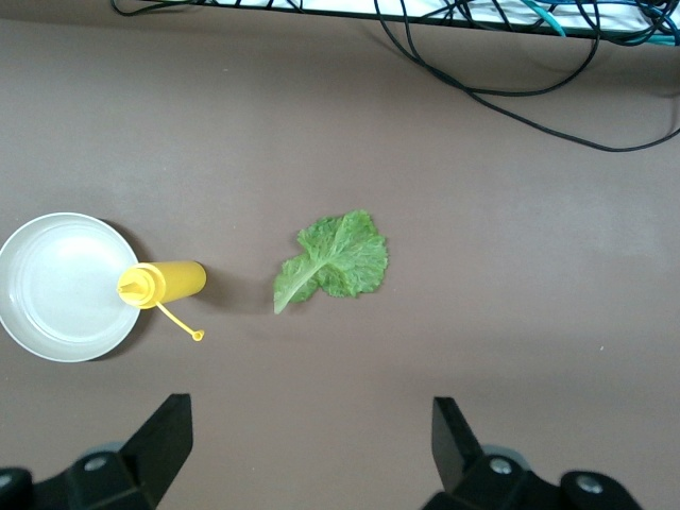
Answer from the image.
### What's the distance to pixel x=550, y=430 from the camera position, in millimeters?
571 mm

### What's the z-distance of pixel x=508, y=123 from the camera, in millimeters?
558 mm

### From where this photo was taken, how far away is pixel x=301, y=156, in millimeters?
559 mm

### So how far away from us is pixel x=580, y=174 in this picture, in millimeters?
561 mm

### depth from camera for pixel x=196, y=68
(in millimeters)
555 mm

